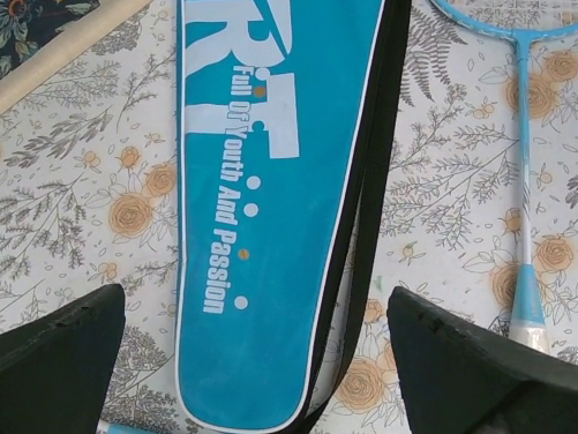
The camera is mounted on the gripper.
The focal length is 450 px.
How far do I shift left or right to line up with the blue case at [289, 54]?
0.027 m right
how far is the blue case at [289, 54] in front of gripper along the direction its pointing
0.309 m
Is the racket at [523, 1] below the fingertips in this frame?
no
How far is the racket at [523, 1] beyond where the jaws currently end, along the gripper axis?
0.354 m
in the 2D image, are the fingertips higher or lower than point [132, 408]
higher
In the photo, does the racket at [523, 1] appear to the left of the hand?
no
